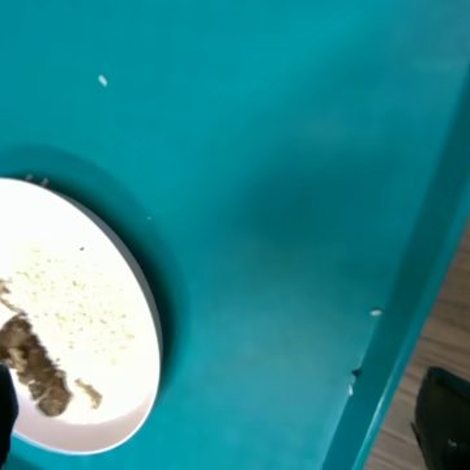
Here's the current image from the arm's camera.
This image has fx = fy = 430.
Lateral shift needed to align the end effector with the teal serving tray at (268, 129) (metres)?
right 0.025m

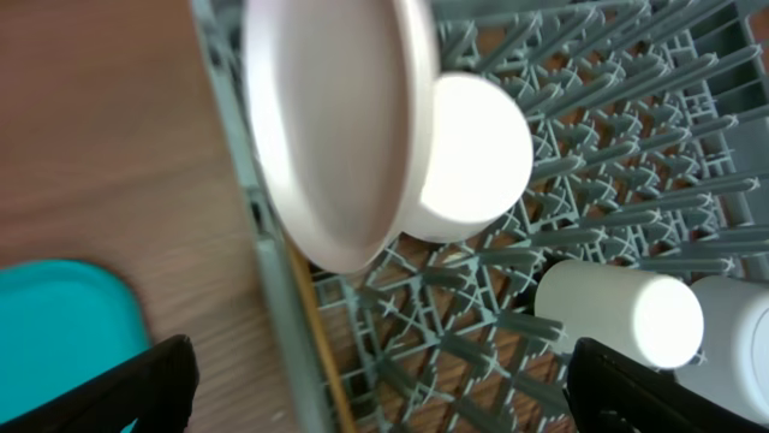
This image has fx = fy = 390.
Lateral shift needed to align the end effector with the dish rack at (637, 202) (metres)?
right 0.242m

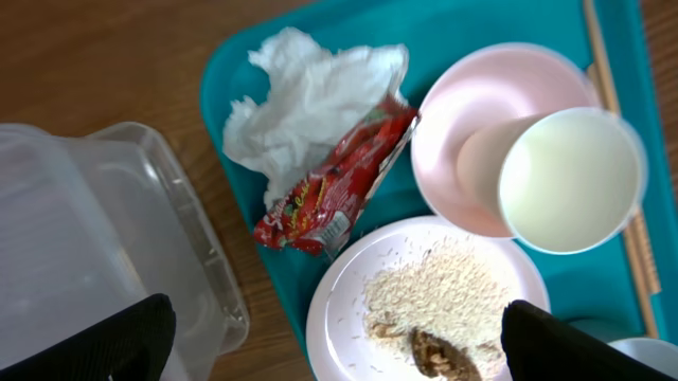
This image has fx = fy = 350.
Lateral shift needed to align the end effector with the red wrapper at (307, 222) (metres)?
left 0.022m

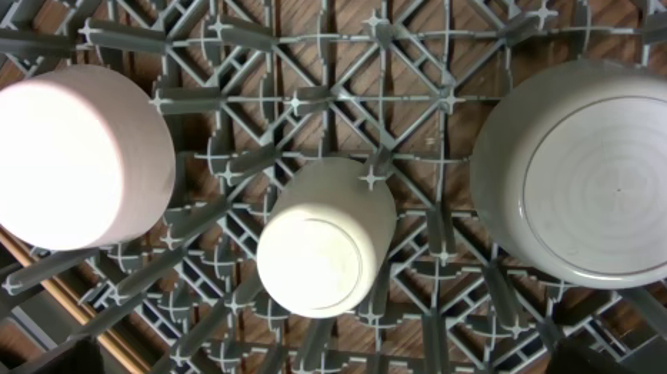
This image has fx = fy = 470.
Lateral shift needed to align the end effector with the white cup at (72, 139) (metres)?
left 0.139m

